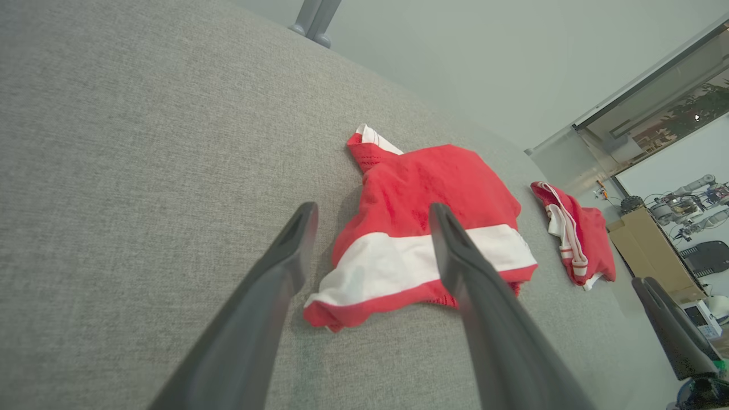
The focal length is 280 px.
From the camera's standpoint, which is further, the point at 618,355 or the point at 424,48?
the point at 424,48

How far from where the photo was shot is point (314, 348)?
0.499ft

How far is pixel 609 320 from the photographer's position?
398 mm

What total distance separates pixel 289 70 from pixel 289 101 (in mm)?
48

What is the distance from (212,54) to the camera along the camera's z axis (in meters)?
0.220

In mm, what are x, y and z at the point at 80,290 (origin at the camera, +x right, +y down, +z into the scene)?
(-120, 40, 111)

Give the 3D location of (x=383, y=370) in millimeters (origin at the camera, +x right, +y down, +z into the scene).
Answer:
(11, 107, 168)

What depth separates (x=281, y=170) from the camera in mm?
196

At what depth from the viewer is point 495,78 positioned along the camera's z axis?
81.1 cm

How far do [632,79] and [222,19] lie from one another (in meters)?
1.205

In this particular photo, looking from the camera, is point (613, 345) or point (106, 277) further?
point (613, 345)

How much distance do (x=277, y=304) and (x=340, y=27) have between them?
0.697 metres

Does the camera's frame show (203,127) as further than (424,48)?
No

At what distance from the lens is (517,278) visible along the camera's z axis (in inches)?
7.97

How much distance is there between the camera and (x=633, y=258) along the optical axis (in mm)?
2116

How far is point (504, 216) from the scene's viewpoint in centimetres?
21.6

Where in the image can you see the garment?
[421, 228]

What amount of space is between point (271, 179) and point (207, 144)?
0.045 metres
